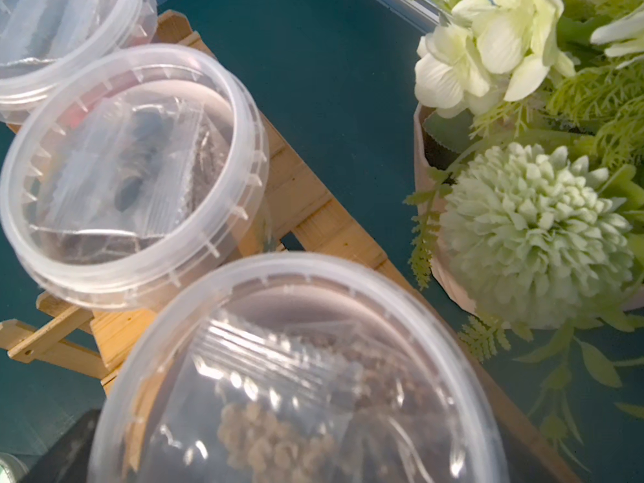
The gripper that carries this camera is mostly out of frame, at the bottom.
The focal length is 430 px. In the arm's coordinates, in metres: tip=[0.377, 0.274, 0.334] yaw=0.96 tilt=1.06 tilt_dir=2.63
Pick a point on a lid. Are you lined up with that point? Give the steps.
Lid: at (298, 455)
Going straight down, the gripper lands at: (274, 435)
Error right in the image ~ 0.008 m
Error up in the image ~ -0.006 m
Image right, in the arm's axes = (cos(yaw), sin(yaw)) = (cos(0.96), sin(0.96)) = (0.574, 0.819)
Image up, in the arm's axes = (-sin(yaw), cos(yaw)) = (-0.819, 0.574)
Move = error right * image right + error up * image up = 0.008 * (0.574, 0.819) + (-0.006) * (-0.819, 0.574) = (0.010, 0.003) m
Goal = tip + move = (0.377, 0.274) + (0.010, 0.003) = (0.387, 0.277) m
Distance to move = sqrt(0.010**2 + 0.003**2) = 0.010 m
Lined up (within 0.02 m)? 0.010 < 0.02, so yes
